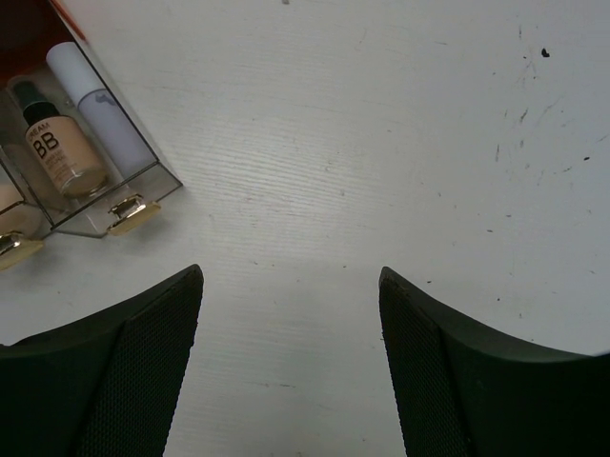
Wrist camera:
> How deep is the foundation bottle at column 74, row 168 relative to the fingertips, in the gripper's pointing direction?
about 11.9 centimeters
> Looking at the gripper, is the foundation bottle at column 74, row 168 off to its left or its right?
left
